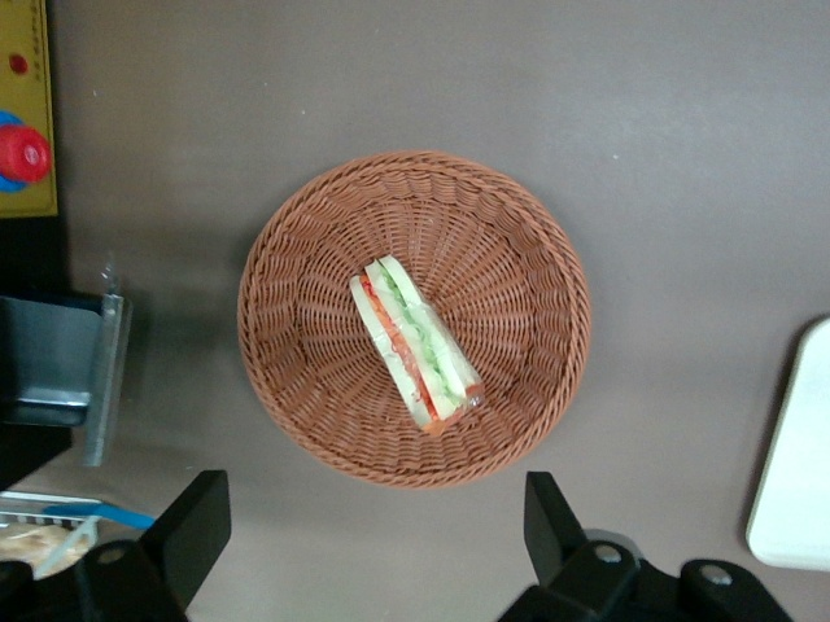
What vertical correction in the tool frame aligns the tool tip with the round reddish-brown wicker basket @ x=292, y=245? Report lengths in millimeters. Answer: 69 mm up
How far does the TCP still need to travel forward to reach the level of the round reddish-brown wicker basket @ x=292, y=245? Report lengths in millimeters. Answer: roughly 273 mm
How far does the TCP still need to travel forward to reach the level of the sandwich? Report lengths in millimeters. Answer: roughly 222 mm
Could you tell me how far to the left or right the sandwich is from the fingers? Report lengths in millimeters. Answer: 11 mm right
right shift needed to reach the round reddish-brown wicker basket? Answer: no
